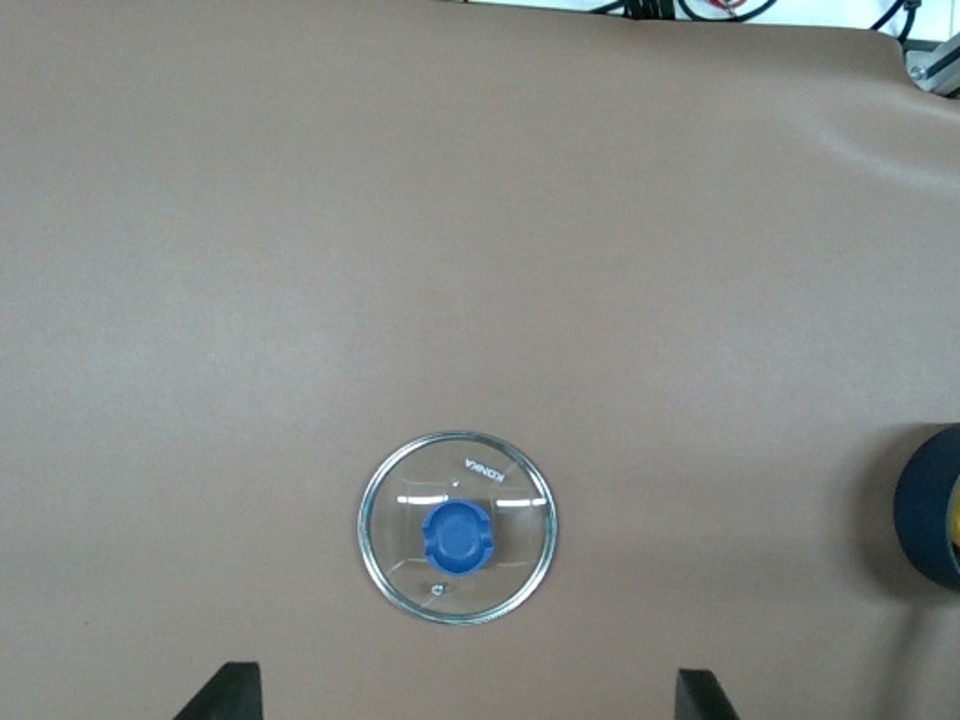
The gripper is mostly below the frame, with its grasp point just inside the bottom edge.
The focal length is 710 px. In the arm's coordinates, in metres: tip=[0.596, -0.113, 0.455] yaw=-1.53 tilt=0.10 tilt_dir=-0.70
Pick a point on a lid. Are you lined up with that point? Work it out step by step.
Lid: at (458, 515)
Going straight down, the gripper lands at: (467, 515)
Error right in the picture ≈ -0.008 m
Error up in the picture ≈ 0.000 m
Picture right, in the arm's axes = (cos(yaw), sin(yaw)) = (cos(-1.53), sin(-1.53)) = (0.041, -0.999)
Picture up, in the arm's axes = (-sin(yaw), cos(yaw)) = (0.999, 0.041)
Move = error right * picture right + error up * picture up = -0.008 * (0.041, -0.999) + 0.000 * (0.999, 0.041) = (0.000, 0.008) m
Goal = tip + move = (0.596, -0.113) + (0.000, 0.008) = (0.596, -0.105) m
Distance to move = sqrt(0.000^2 + 0.008^2) = 0.008 m
Lined up (within 0.02 m)? 0.008 < 0.02, so yes
